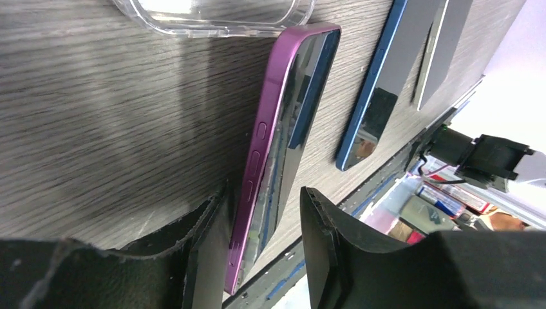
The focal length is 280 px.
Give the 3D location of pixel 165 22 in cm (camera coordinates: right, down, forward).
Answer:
(-3.2, -3.9, 8.2)

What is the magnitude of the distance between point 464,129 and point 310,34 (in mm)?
871

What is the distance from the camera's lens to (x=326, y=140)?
0.211m

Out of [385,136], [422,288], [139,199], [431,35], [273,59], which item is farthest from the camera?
[385,136]

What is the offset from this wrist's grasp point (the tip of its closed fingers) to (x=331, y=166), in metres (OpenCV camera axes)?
(0.056, -0.008, 0.100)

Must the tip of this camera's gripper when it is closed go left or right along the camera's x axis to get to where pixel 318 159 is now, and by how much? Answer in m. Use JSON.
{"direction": "right", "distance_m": 0.039}

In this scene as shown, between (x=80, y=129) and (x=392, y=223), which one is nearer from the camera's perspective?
(x=80, y=129)

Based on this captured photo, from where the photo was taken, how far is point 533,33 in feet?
1.931

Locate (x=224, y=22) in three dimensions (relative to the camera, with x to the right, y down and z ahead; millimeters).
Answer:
(-17, -46, 96)

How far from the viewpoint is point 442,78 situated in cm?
33.4

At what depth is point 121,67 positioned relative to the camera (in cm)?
8.1

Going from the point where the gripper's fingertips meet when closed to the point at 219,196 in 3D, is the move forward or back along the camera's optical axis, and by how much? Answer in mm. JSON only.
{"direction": "back", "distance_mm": 30}

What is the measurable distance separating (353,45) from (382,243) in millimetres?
134

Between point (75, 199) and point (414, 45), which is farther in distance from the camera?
point (414, 45)

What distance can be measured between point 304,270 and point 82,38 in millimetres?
357

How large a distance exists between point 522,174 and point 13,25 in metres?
0.583

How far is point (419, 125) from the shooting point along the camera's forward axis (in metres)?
0.432

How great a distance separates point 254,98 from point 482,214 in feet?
3.242

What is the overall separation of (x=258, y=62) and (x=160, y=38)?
45 mm

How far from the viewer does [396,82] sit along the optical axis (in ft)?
0.760

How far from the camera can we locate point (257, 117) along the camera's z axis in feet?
0.330

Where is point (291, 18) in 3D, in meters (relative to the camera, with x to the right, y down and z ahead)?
(0.008, -0.058, 0.116)

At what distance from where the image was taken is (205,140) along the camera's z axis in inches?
4.78

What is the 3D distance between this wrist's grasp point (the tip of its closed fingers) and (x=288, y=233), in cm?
12.4

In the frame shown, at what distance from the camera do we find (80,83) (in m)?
0.076

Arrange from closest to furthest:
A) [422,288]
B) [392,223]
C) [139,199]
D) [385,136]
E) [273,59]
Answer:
[422,288], [273,59], [139,199], [385,136], [392,223]

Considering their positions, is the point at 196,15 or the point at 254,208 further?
the point at 254,208
